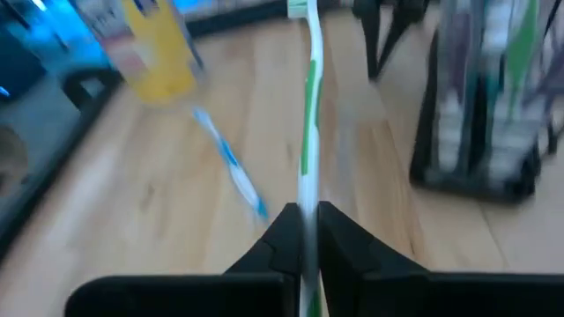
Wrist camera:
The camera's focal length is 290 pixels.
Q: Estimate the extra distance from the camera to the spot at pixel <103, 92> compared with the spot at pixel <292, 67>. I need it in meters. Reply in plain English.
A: Close to 0.063 metres.
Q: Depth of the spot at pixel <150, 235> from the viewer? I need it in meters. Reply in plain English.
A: About 0.264 metres.
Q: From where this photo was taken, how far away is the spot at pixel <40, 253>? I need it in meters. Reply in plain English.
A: 0.283 metres, roughly.
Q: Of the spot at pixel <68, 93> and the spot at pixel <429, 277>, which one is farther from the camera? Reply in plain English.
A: The spot at pixel <68, 93> is further away.
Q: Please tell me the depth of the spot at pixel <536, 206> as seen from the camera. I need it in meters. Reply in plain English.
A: The camera is 0.200 metres from the spot at pixel <536, 206>.
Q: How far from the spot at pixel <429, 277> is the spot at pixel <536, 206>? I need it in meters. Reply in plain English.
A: ~0.230 metres
